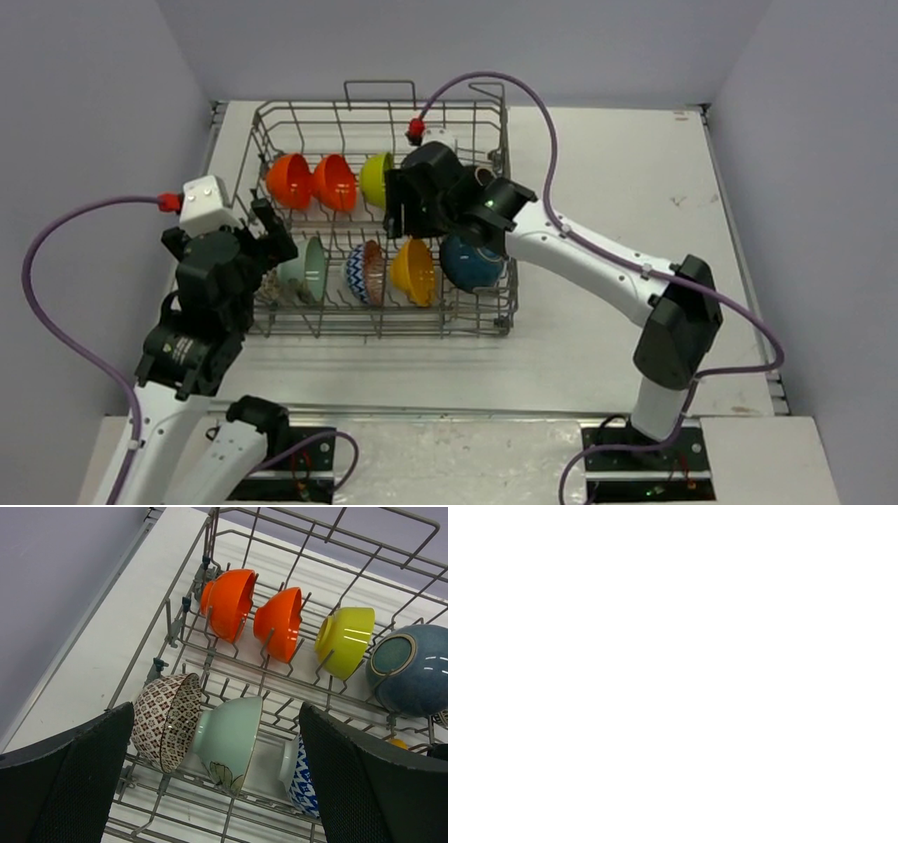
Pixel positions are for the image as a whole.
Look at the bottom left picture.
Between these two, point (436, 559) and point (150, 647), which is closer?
point (150, 647)

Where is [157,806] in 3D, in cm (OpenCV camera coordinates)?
(-9.0, 16.6, 34.6)

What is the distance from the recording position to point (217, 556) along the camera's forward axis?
54.7 centimetres

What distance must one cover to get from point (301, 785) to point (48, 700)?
369mm

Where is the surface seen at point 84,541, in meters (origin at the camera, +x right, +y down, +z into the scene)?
(-0.245, -0.230, 0.458)

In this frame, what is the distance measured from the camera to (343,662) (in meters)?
0.38

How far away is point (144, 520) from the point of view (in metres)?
0.61

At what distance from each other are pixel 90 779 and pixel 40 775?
0.03 metres

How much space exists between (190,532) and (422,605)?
0.52 metres

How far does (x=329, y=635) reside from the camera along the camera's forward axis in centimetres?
39.1

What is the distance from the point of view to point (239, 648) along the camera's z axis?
0.46 m

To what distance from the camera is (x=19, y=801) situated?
68 mm

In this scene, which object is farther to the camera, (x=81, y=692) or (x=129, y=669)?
(x=81, y=692)

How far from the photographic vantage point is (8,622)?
0.37 meters

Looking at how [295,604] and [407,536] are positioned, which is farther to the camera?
[407,536]

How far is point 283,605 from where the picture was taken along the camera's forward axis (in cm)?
37.1

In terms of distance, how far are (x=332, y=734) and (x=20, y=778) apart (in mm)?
99

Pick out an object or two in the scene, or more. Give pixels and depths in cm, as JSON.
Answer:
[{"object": "glossy pale green bowl", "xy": [231, 742], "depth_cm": 27.7}, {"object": "brown lattice-patterned bowl", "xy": [164, 720], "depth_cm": 25.9}, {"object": "lime bowl", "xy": [344, 640], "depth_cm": 37.2}]
